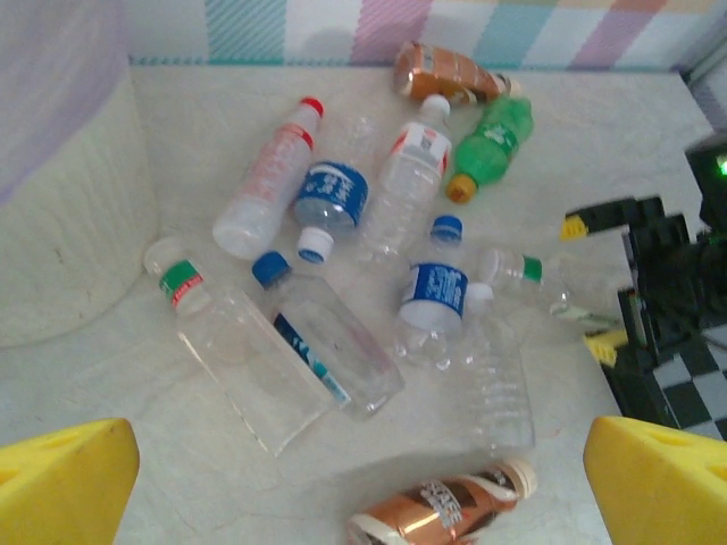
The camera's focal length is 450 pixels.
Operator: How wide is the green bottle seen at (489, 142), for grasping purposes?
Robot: Somewhere near 5.3 centimetres.
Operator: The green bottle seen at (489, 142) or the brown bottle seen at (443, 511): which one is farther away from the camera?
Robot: The green bottle is the more distant one.
